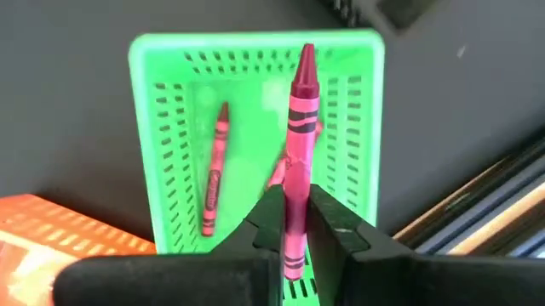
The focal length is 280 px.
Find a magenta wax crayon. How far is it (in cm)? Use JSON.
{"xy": [222, 124], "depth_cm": 17.5}
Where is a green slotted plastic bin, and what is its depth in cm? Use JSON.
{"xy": [196, 70], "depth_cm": 15.3}
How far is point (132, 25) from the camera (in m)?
0.166
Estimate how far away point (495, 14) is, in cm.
18.7
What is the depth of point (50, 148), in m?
0.175
